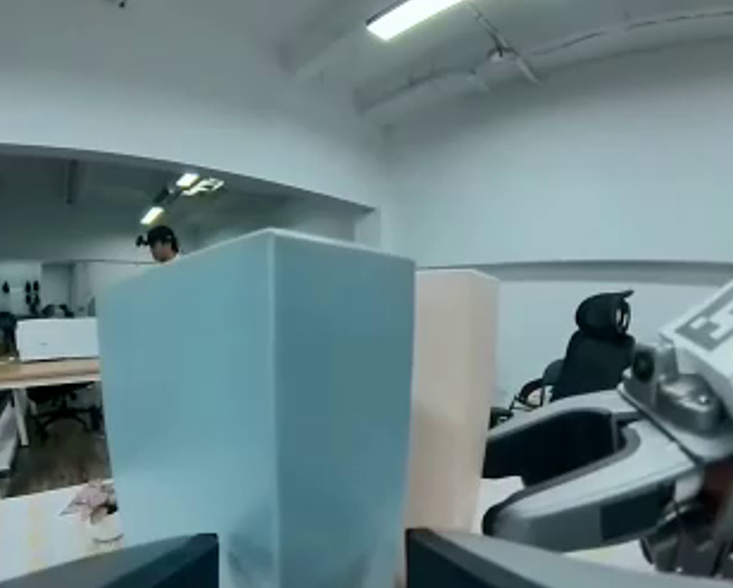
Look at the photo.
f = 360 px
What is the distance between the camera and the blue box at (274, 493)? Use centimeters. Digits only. 7.1
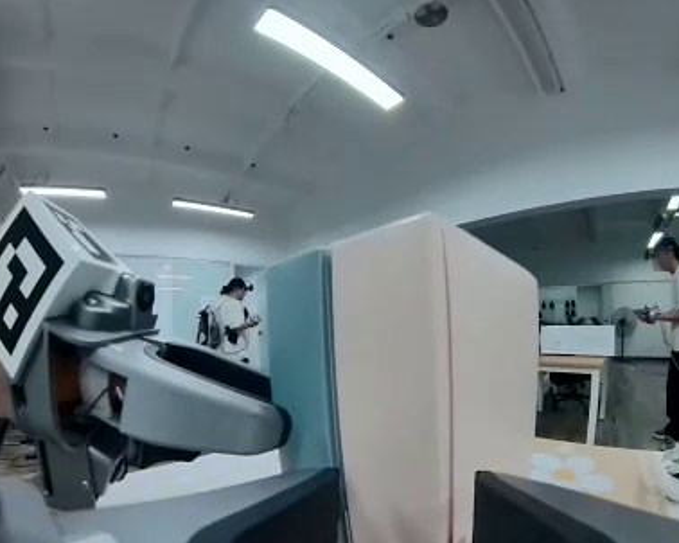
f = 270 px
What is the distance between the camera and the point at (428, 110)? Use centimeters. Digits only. 306.2
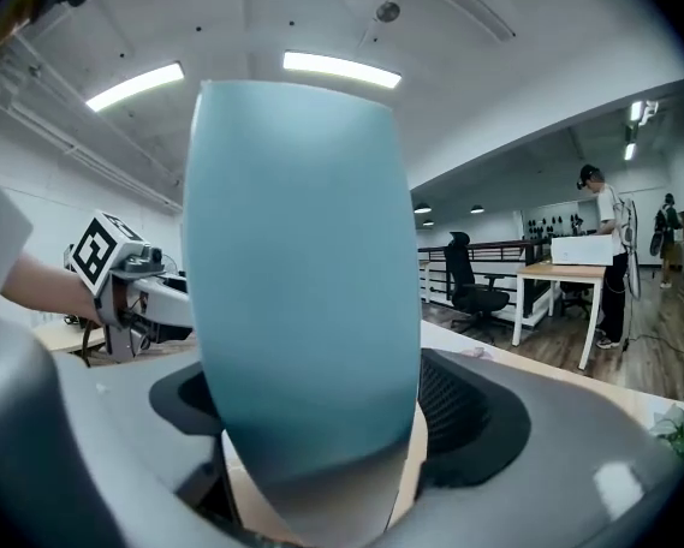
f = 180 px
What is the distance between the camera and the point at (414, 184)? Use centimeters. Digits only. 301.8
